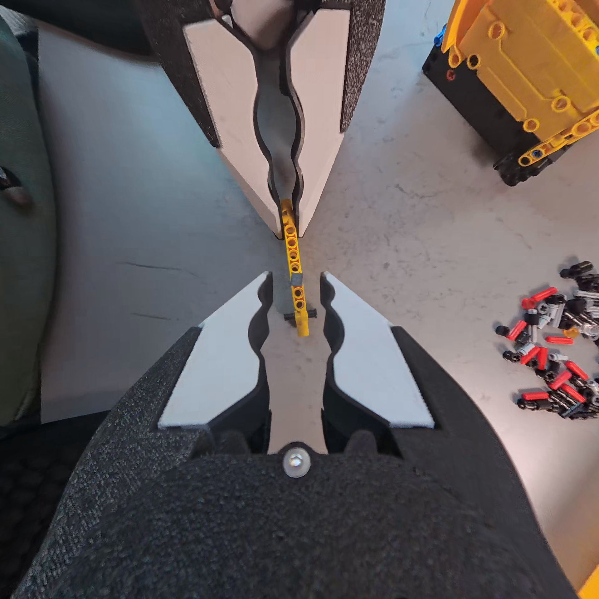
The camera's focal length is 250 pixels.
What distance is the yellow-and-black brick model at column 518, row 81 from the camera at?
Roughly 5 in.
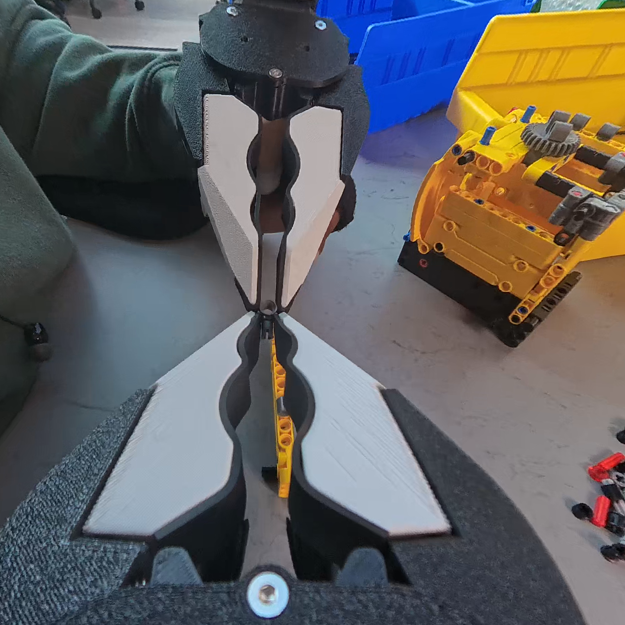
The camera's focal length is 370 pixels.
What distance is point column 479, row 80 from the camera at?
Roughly 16 in.
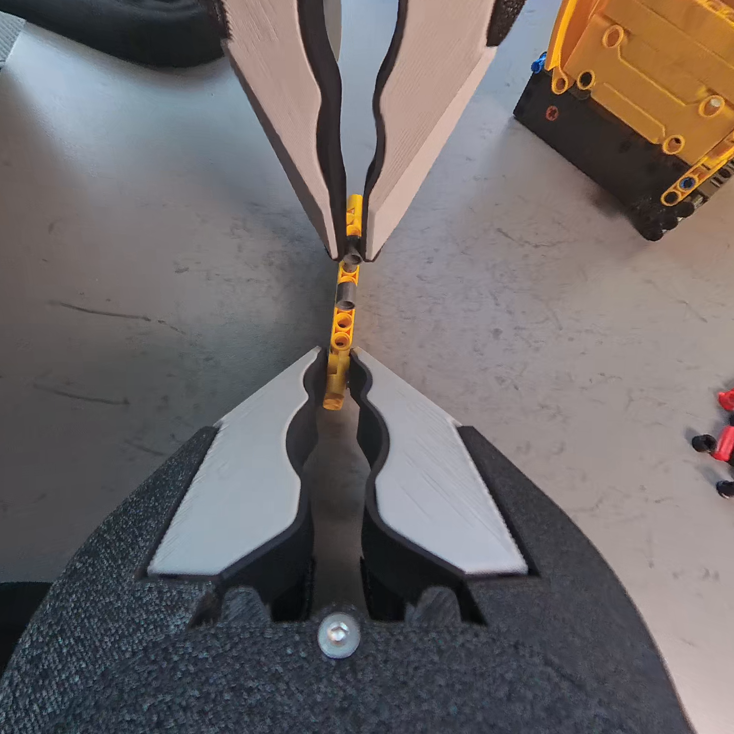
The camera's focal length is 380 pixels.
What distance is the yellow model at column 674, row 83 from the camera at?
Roughly 7 in.
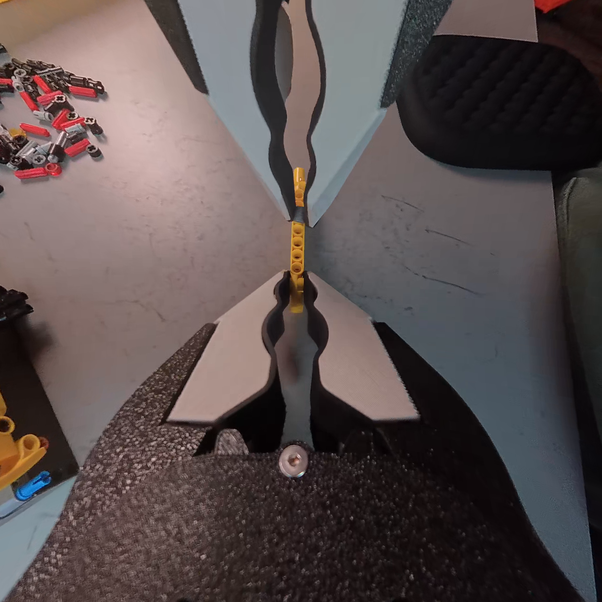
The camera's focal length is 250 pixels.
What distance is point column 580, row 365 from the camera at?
Roughly 6 in.
